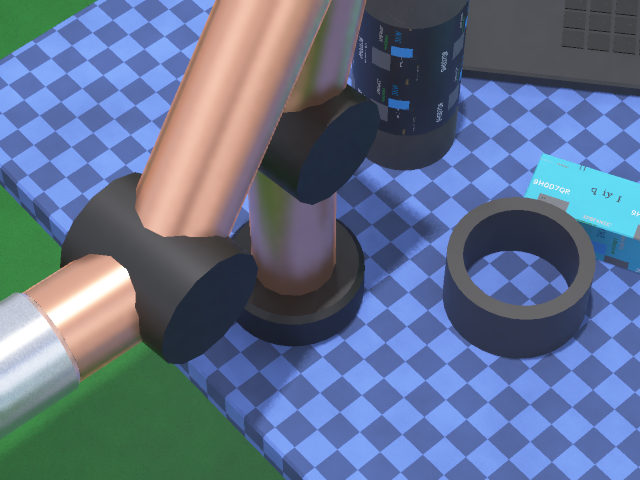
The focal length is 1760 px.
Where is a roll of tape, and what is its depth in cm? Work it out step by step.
Pixel: (525, 235)
Edges: (499, 355), (534, 199)
Size in pixels = sqrt((534 - 499)^2 + (355 - 199)^2) = 160 px
Real size ≈ 10.8 cm
Distance from the camera = focal length * real size / size in pixels = 1760 * 10.8 / 160 = 118.8 cm
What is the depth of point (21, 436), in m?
2.02
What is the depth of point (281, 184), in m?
1.02
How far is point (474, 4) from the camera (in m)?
1.32
